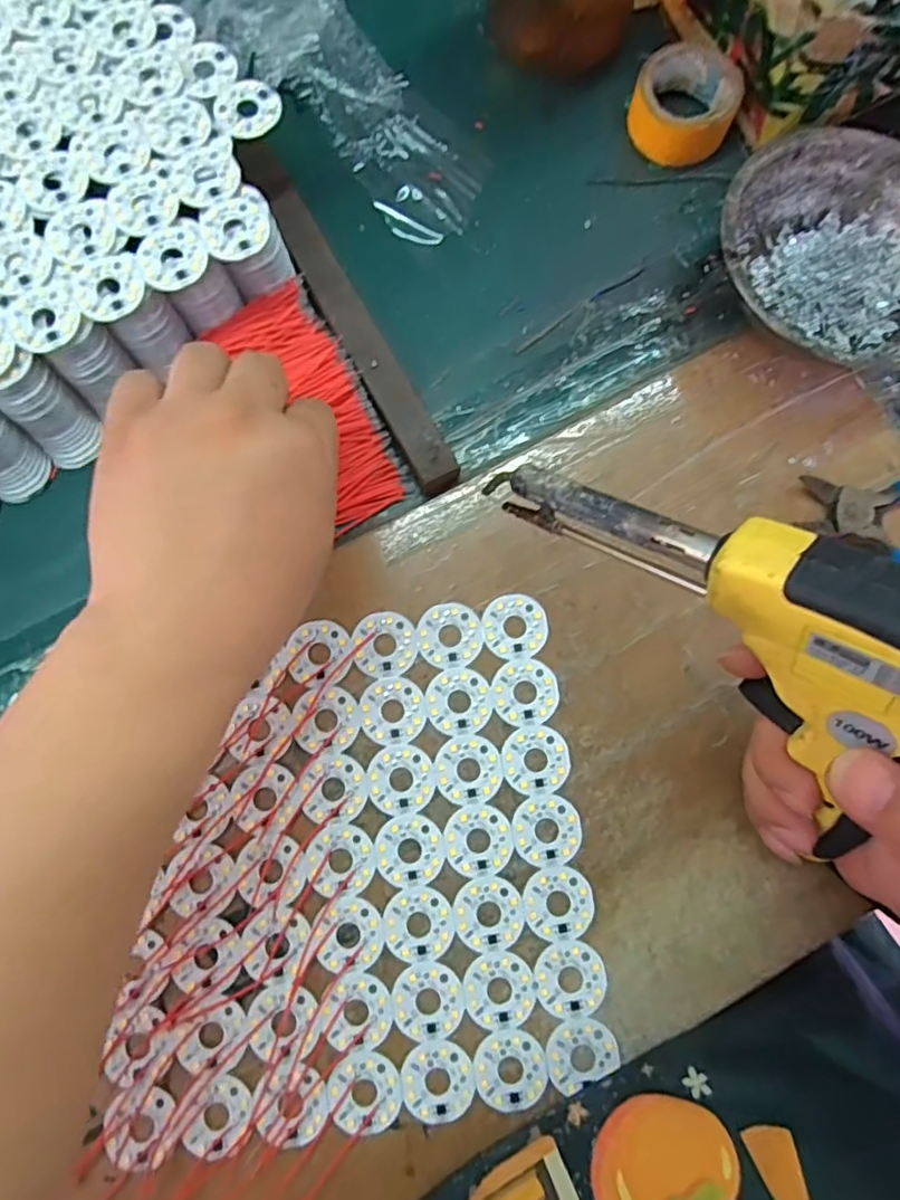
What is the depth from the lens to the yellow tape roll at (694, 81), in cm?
34.7
